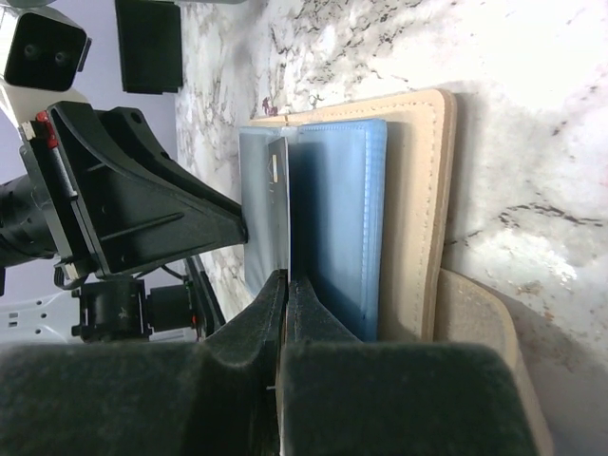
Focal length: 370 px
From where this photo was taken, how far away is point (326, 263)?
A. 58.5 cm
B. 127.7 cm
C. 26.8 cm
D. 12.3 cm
D
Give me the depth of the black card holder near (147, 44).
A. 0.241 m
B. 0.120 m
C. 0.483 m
C
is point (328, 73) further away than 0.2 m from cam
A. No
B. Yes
A
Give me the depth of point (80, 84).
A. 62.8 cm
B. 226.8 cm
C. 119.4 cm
A
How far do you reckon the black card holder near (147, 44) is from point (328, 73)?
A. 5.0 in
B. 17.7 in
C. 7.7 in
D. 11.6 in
B
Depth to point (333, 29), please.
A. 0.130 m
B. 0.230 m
A
